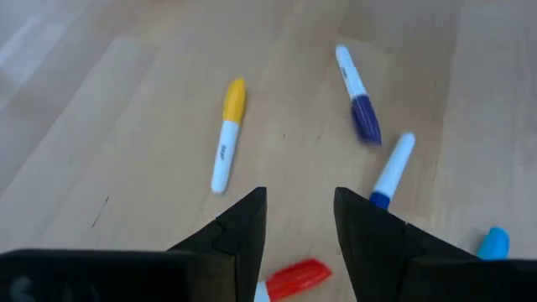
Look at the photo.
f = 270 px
<question>How much farther forward along the tool axis is the red-capped marker seen at (293, 277) than the fingertips? (Unit: centimetres)</question>
<answer>2.5</answer>
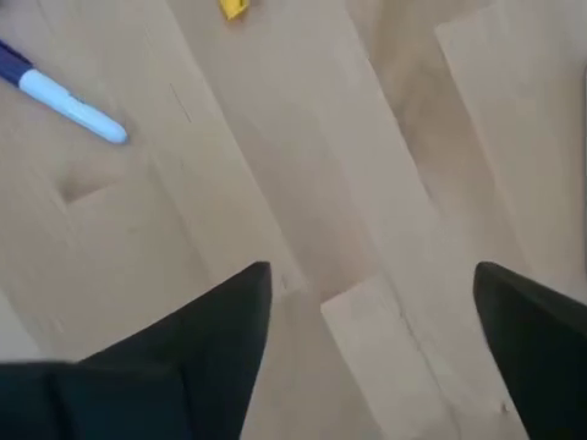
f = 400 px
<question>How much farther forward along the tool axis is the purple-capped marker seen at (42, 83) than the fingertips? (Unit: centimetres)</question>
<answer>10.7</answer>
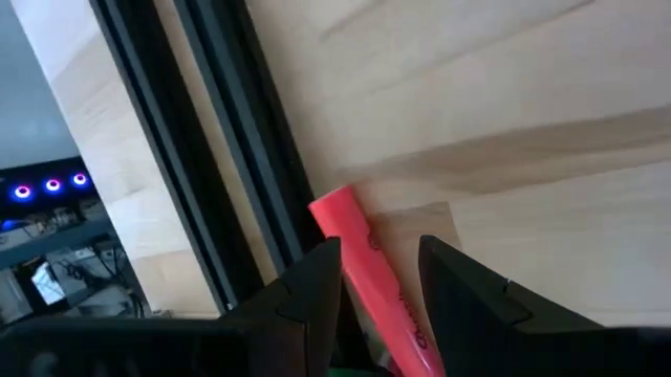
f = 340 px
<question>How much farther forward along the tool axis is the red marker than the fingertips? (Unit: centimetres)</question>
<answer>2.4</answer>
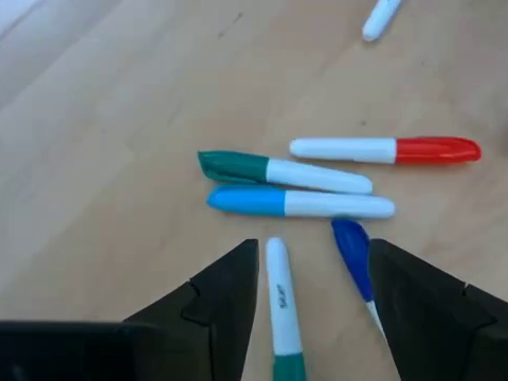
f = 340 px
<question>How much farther forward along the tool axis is the red-capped marker seen at (386, 150) than the fingertips? (Unit: centimetres)</question>
<answer>6.4</answer>
